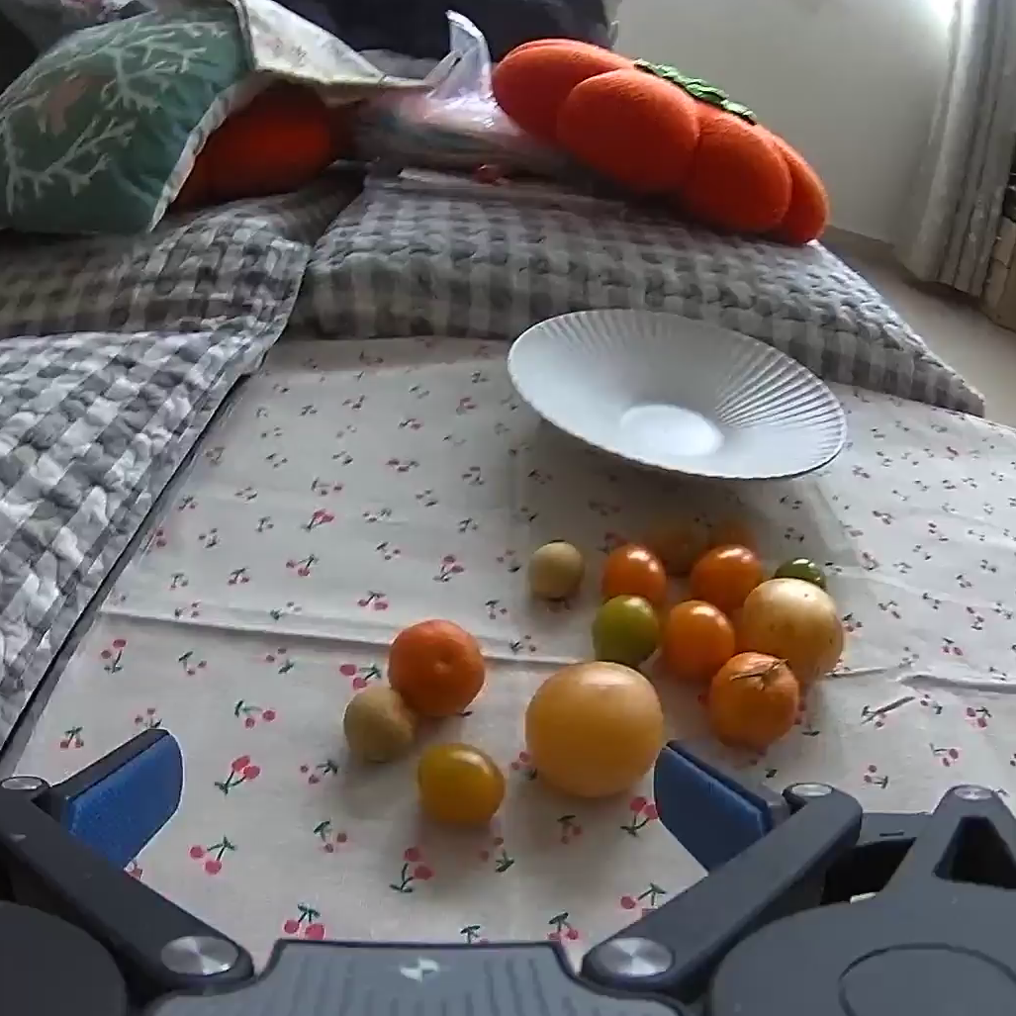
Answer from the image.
Q1. how wide the small tan round fruit located at column 377, row 723 is?
A1. About 26 mm

Q2. For a 16 mm opening, is the tangerine located at column 437, row 661 narrow enough? Yes or no?
A2. No

Q3. From the camera, how far is the tangerine located at column 437, row 661?
A3. About 277 mm

Q4. Could you tell me how far apart the large yellow fruit located at column 597, row 723 and the tangerine located at column 437, row 661 really are?
A4. About 65 mm

Q5. Guess how far the green patterned pillow is from the lens.
A5. About 532 mm

